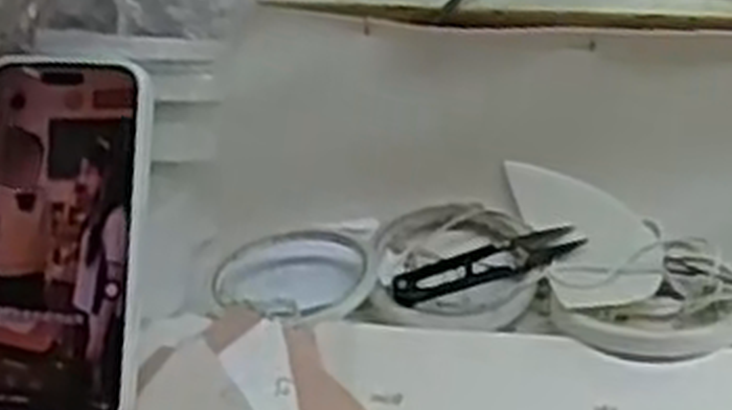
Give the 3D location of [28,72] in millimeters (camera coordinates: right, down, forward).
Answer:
(-155, -61, 614)

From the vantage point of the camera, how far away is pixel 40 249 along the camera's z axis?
1.980 ft

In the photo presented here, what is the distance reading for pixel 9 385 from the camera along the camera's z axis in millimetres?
605

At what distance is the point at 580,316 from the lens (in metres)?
0.63

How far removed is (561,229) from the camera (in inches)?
27.58

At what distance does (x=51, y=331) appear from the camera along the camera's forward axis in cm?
60.1

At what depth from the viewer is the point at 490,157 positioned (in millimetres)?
715

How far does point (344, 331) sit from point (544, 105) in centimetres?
16.9

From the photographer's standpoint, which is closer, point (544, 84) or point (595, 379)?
point (595, 379)

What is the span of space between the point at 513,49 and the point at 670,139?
3.68 inches

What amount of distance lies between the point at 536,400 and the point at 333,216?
176 millimetres

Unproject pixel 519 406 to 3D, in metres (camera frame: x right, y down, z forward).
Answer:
(0.068, 0.090, 0.598)

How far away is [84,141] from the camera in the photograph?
602 mm

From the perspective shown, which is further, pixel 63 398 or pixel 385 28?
pixel 385 28

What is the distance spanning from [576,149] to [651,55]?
0.06 m

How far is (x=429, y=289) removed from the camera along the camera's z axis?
0.68 meters

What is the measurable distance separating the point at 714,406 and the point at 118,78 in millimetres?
300

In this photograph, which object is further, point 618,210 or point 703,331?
point 618,210

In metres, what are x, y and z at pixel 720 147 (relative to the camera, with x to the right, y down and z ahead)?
(0.181, -0.029, 0.688)

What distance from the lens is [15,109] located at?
24.15 inches

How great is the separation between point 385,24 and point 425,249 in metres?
0.12
